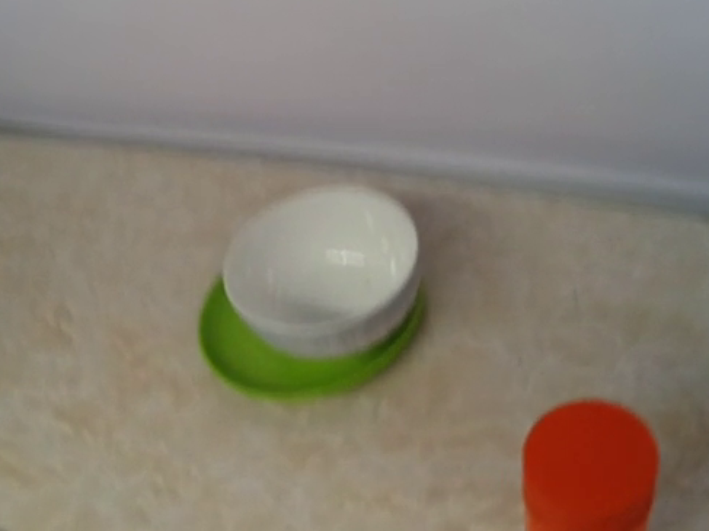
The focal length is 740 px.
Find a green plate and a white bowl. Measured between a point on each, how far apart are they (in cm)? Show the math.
Green plate: at (258, 370), depth ≈ 46.8 cm
White bowl: at (322, 265), depth ≈ 48.2 cm
Offset in the image plane ≈ 7.8 cm
Depth offset = 48.2 - 46.8 = 1.4 cm
Total distance = √(offset in the image plane² + depth offset²) = √(7.8² + 1.4²) = 7.9 cm
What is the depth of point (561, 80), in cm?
49.1
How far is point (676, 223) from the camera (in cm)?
46.8
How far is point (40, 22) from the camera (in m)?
0.706
